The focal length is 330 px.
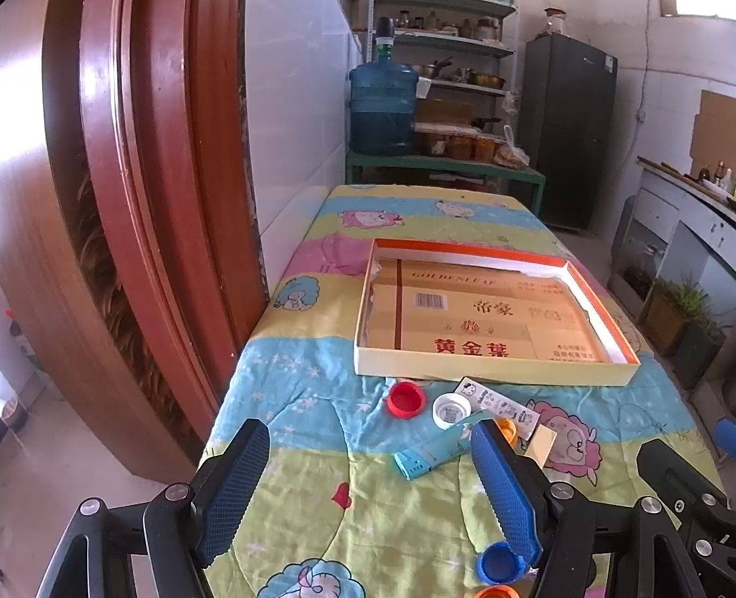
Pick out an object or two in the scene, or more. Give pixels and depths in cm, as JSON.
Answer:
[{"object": "blue cap", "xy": [497, 563], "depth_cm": 14.6}]

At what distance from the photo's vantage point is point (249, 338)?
0.347 metres

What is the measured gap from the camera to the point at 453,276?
0.437 m

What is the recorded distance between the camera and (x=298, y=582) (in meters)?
0.142

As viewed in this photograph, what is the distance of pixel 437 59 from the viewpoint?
6.419ft

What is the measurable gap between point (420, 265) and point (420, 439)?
273 millimetres

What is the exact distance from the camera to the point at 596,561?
0.445ft

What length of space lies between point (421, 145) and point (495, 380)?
3.879 ft

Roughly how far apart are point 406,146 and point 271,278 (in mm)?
1010

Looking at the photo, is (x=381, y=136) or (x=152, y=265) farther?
(x=381, y=136)

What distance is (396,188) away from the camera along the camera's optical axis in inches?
32.09

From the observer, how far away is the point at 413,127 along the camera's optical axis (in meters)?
1.196

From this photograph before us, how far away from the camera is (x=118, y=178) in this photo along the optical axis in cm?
22.1

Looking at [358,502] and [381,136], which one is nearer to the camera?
[358,502]

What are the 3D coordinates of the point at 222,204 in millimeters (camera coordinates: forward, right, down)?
(275, -131, -89)

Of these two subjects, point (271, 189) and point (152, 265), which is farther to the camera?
point (271, 189)

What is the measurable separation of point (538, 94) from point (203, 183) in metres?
2.329

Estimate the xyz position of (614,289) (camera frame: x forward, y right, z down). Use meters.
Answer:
(1.438, 1.319, -0.090)
